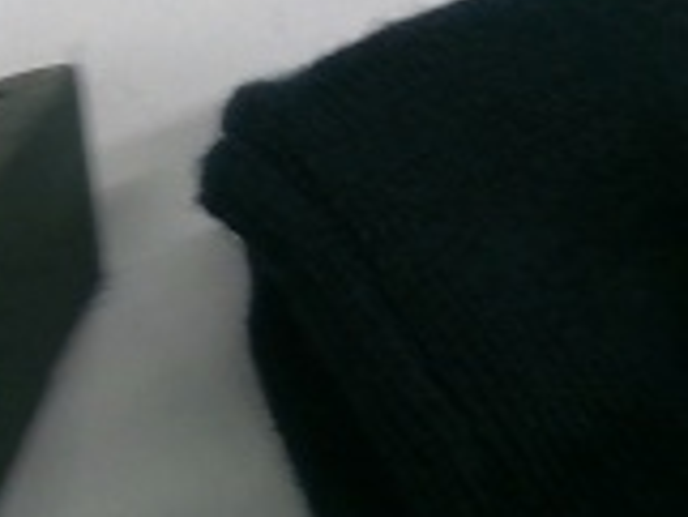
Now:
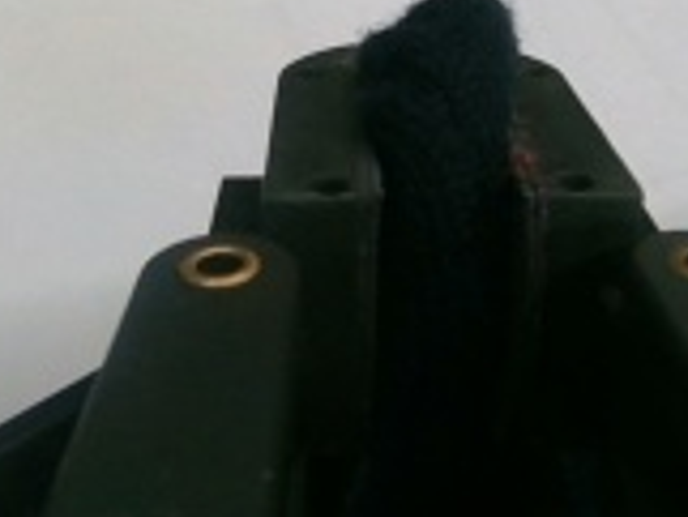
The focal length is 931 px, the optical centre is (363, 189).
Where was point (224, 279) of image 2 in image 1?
on the gripper
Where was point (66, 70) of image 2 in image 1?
out of view
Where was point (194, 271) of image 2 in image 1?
on the gripper
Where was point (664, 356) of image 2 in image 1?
on the gripper
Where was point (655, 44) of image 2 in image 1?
out of view
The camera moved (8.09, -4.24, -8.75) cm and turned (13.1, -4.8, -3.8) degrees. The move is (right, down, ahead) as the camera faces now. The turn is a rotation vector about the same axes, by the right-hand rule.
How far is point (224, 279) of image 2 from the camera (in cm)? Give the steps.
Same point in image 1: it moves with the camera, so can't triangulate
Estimated depth ≈ 7.7 cm
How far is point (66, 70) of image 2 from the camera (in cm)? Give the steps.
Same point in image 1: out of view, so can't triangulate
Estimated depth ≈ 27.5 cm
